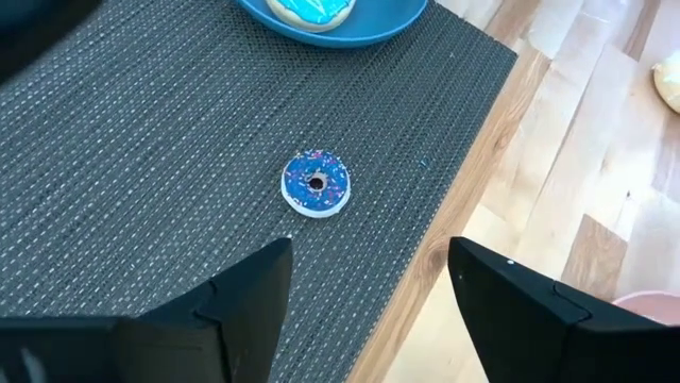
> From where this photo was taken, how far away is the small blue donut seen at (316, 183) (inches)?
10.0
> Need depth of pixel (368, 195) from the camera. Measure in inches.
10.8
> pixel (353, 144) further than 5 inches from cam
Yes.
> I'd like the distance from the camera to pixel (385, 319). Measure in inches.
9.5
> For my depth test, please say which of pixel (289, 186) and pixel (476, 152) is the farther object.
pixel (476, 152)
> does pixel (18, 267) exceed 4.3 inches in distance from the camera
Yes.
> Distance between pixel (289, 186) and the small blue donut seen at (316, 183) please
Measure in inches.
0.8
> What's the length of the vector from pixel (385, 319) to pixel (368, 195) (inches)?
3.7
